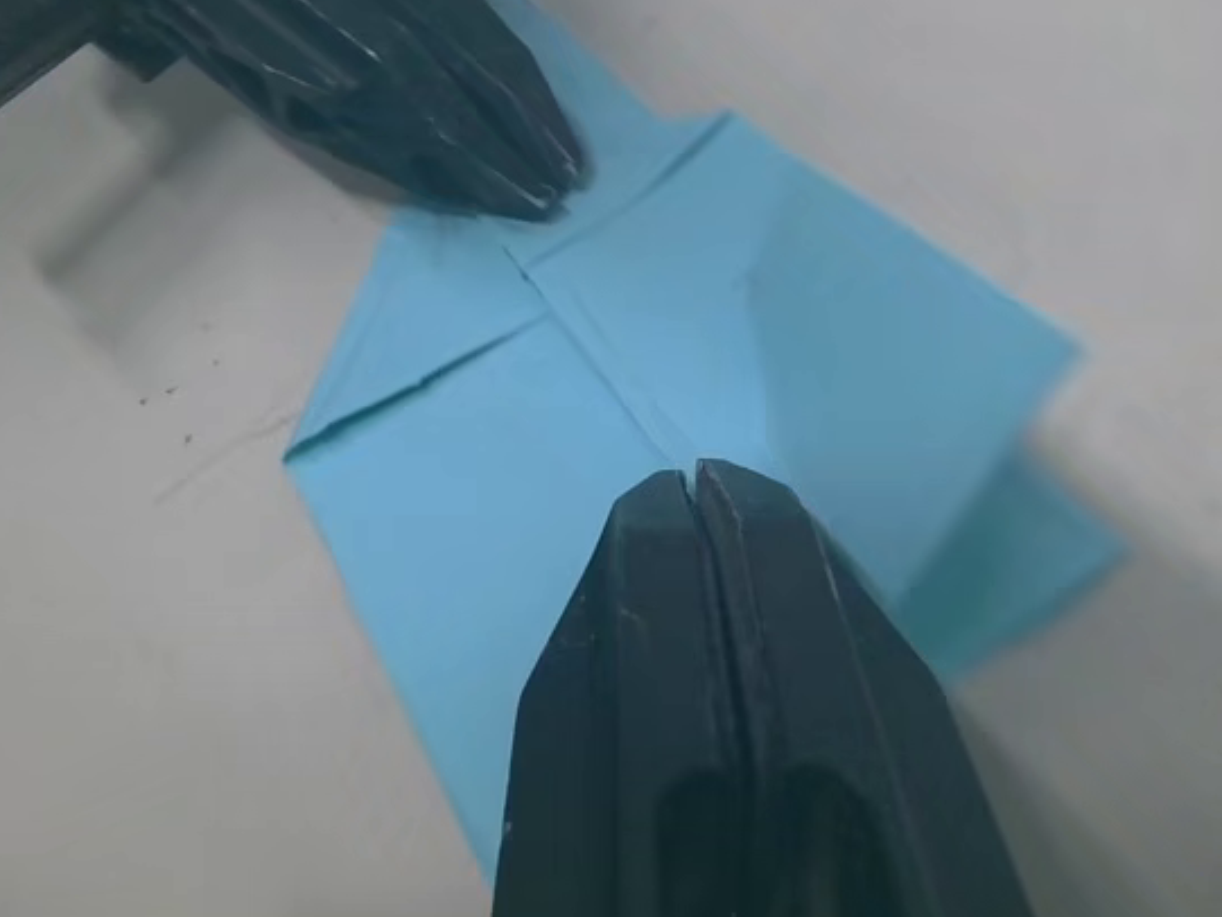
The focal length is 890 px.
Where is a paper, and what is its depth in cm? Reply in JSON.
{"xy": [719, 303], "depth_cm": 12.0}
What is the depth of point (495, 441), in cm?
12.0
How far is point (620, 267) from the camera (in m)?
0.126
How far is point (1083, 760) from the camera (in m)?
0.089
